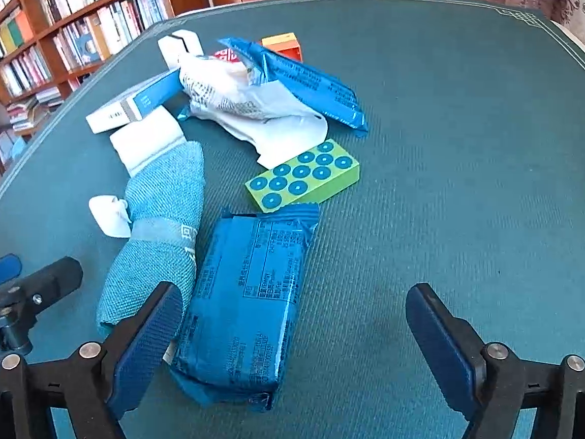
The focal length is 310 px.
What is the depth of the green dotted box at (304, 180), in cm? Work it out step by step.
Actual size ≈ 6.0 cm
Opposite edges: (257, 204), (353, 157)
Size in the image = sqrt((353 - 257)^2 + (204 - 157)^2) = 107 px
Depth = focal length * actual size / size in the image = 310 * 6.0 / 107 = 17.4 cm
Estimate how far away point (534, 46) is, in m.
0.275
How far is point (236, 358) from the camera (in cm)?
10.6
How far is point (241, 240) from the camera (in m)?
0.140
